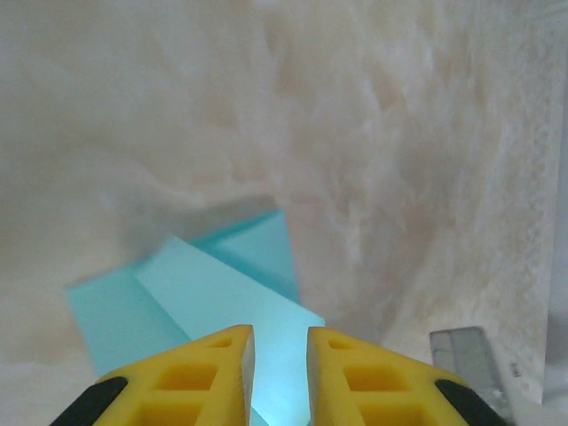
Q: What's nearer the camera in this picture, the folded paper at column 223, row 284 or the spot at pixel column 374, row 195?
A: The folded paper at column 223, row 284, it seems.
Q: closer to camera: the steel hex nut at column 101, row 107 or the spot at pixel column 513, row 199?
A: I don't see any steel hex nut in this image.
